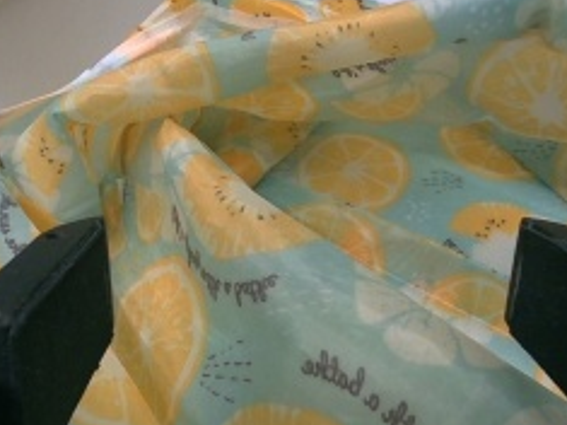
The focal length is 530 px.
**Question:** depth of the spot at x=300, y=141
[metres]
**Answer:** 0.231 metres

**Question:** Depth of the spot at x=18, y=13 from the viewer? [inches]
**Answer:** 8.9 inches

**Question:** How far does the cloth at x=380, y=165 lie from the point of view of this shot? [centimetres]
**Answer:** 23.0 centimetres

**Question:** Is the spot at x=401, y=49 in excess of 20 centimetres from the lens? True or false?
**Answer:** false

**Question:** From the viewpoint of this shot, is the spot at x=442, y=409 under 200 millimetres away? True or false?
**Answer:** true

